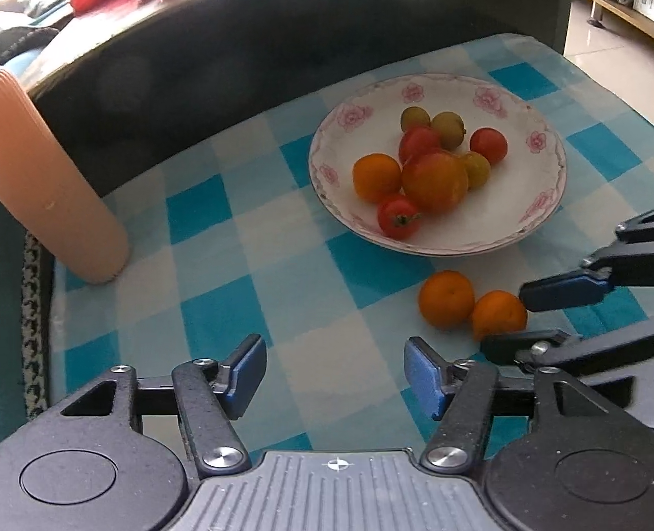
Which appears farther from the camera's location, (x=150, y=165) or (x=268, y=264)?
(x=150, y=165)

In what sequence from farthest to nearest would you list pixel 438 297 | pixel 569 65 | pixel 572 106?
pixel 569 65 → pixel 572 106 → pixel 438 297

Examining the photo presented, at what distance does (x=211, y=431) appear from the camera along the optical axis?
0.227ft

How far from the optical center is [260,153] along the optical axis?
0.33 meters

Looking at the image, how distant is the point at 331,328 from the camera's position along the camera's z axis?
0.754 ft

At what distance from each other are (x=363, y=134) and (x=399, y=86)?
5.7cm

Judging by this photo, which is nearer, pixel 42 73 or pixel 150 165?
pixel 42 73

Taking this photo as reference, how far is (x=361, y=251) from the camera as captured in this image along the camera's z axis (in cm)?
25.5

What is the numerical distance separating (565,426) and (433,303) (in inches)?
5.59

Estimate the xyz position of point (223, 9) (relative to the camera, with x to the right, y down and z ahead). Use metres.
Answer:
(-0.083, -0.199, 0.243)

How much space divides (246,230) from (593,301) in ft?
0.77

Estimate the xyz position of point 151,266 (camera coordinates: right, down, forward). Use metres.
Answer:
(-0.139, 0.001, 0.281)

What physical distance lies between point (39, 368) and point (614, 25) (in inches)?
68.22

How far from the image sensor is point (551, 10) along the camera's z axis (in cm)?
33.8

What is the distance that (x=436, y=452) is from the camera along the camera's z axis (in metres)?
0.06

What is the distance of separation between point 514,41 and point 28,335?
1.834ft

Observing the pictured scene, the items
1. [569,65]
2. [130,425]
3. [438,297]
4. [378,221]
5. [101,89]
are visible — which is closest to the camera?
[130,425]

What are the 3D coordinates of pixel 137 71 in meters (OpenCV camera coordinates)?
(-0.156, -0.158, 0.256)

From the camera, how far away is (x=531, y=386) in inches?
3.52

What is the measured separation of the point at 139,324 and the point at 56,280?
118 mm

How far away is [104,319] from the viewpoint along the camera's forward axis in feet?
0.85

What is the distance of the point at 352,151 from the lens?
0.29 metres

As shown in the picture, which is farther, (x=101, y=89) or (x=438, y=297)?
(x=101, y=89)
